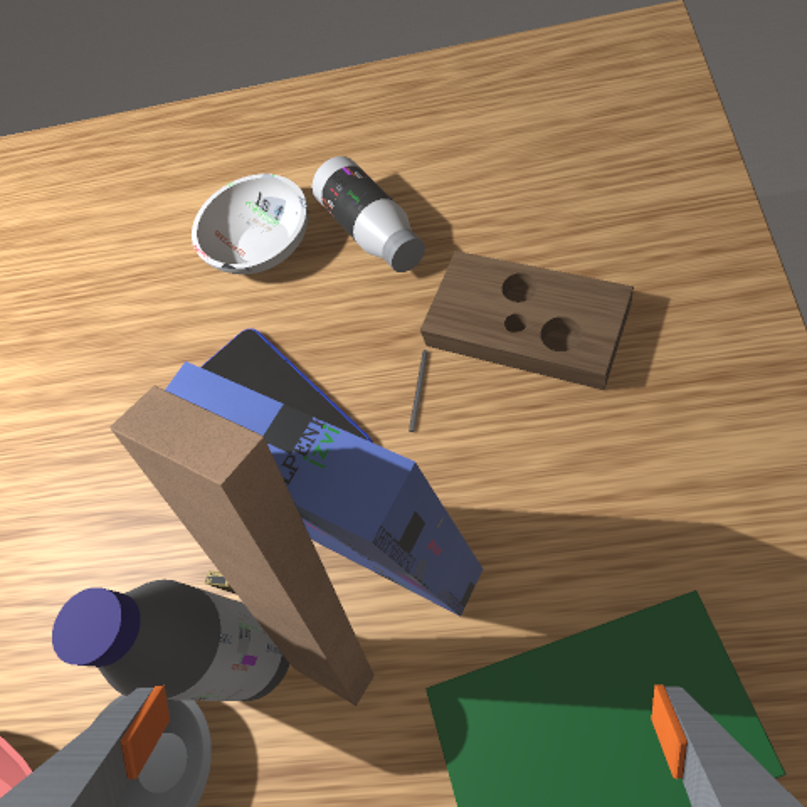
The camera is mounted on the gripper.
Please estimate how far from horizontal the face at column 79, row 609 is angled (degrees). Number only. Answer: 0
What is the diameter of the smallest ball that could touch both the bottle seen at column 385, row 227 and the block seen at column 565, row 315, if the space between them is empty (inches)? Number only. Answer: 1
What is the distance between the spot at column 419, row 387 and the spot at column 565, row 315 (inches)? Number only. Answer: 4
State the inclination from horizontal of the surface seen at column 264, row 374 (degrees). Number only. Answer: 0
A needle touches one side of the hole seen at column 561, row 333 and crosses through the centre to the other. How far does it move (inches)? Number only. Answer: 1
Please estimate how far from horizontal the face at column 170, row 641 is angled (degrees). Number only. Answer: 66
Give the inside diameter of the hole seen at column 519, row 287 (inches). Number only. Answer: 1
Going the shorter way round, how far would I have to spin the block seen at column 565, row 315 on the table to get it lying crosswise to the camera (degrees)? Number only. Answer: 23
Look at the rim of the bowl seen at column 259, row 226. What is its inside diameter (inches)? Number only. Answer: 3
